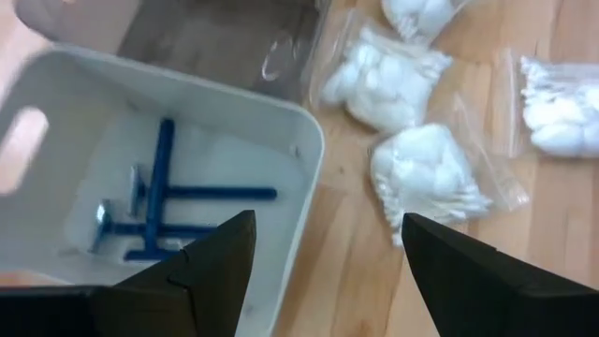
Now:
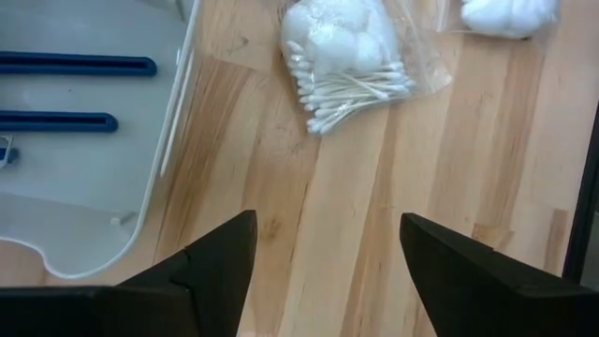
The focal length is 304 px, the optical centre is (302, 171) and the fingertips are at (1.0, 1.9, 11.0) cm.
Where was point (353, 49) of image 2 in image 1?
[431, 179]
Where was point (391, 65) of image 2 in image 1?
[466, 188]
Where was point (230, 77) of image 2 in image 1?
[329, 199]
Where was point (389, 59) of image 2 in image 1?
[464, 184]
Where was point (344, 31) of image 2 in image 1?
[423, 166]
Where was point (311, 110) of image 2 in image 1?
[395, 227]
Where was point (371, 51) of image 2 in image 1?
[447, 179]
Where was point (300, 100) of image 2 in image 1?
[386, 218]
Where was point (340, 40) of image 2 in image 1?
[419, 173]
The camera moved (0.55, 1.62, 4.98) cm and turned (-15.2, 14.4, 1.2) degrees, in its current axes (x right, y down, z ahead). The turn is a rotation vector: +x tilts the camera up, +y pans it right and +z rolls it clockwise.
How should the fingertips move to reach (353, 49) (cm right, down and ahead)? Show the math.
Match in image 1: (431, 179)
Lens distortion: small
Corrected for the turn = (431, 179) rotated by (15.2, -14.4, -1.2) degrees = (349, 97)
Disparity in y = 97 - 49 = 48 px
Pixels from centre = 97 - 171 = -74 px
Depth = (focal length · move down - pixels from centre · move ahead) / disparity = (304 · 1.62 - (-74) · 4.98) / 48 = (492.48 - (-368.52)) / 48 = 861 / 48 = 17.9 cm
Right of the camera = (x - centre x) · depth / focal length = (353 - 302) · 17.9 / 304 = 3.0 cm
Down from the camera = (y - centre y) · depth / focal length = (49 - 171) · 17.9 / 304 = -7.2 cm
From the fingertips = (right, down, depth) - fingertips = (3.0, -7.2, 17.9) - (1.0, 1.9, 11.0) = (2.0, -9.1, 6.9) cm
If I closed now, would that point be between the fingertips? no
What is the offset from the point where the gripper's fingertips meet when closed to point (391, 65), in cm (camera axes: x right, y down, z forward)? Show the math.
Match in image 1: (466, 188)
Lens distortion: small
Corrected for the turn = (466, 188) rotated by (15.2, -14.4, -1.2) degrees = (379, 106)
Disparity in y = 106 - 65 = 41 px
Pixels from centre = 106 - 171 = -65 px
Depth = (focal length · move down - pixels from centre · move ahead) / disparity = (304 · 1.62 - (-65) · 4.98) / 41 = (492.48 - (-323.7)) / 41 = 816.18 / 41 = 19.9 cm
Right of the camera = (x - centre x) · depth / focal length = (391 - 302) · 19.9 / 304 = 5.8 cm
Down from the camera = (y - centre y) · depth / focal length = (65 - 171) · 19.9 / 304 = -6.9 cm
From the fingertips = (right, down, depth) - fingertips = (5.8, -6.9, 19.9) - (1.0, 1.9, 11.0) = (4.8, -8.8, 8.9) cm
If I closed now, would that point be between the fingertips? no
